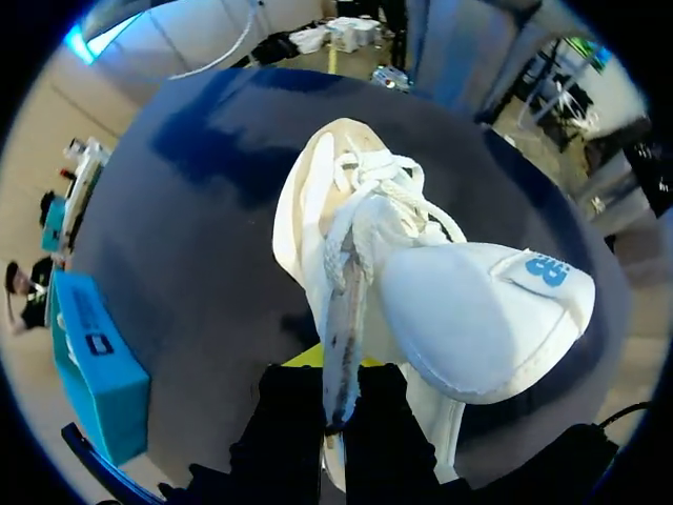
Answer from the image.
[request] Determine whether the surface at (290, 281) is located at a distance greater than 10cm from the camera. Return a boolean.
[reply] True
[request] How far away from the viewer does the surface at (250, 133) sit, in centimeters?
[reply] Approx. 30.2cm
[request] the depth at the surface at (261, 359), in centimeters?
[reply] Approx. 24.1cm
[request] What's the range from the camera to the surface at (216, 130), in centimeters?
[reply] Approx. 31.6cm
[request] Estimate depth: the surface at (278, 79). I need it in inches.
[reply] Approx. 12.8in
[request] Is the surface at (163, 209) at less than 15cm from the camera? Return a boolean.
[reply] False
